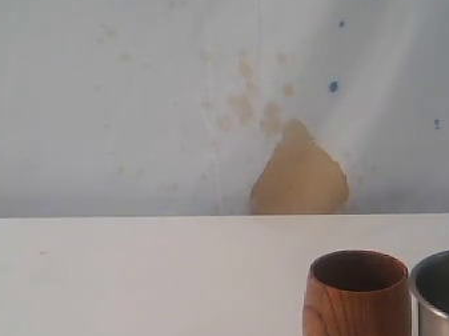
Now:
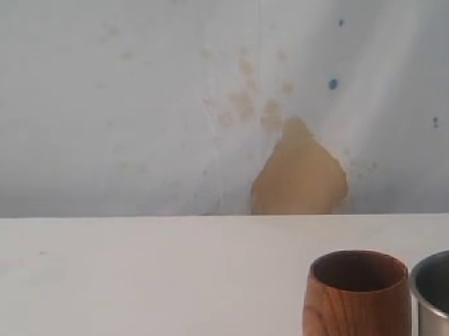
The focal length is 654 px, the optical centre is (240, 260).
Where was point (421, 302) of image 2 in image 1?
[421, 302]
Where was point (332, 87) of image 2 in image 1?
[332, 89]
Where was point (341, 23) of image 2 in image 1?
[342, 24]
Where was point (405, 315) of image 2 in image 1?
[405, 315]
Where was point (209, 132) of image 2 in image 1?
[209, 134]
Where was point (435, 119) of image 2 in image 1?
[434, 120]
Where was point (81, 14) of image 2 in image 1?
[82, 16]
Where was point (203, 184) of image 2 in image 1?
[203, 186]
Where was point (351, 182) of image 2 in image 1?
[351, 184]
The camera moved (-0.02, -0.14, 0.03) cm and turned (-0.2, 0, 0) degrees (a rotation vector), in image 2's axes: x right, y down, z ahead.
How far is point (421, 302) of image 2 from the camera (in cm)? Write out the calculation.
Match in image 1: (421, 302)
Lens distortion: small
With the camera's turn undone = (421, 302) rotated by (0.2, 0, 0) degrees = (421, 300)
Disparity in y = 300 - 302 = -2 px, too small to triangulate
Depth ~ 31.0 cm
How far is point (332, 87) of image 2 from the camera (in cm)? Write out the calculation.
Match in image 1: (332, 89)
Lens distortion: small
With the camera's turn undone = (332, 89) rotated by (0.2, 0, 0) degrees = (332, 87)
Disparity in x = 332 - 332 = 0 px, too small to triangulate
Depth ~ 68.9 cm
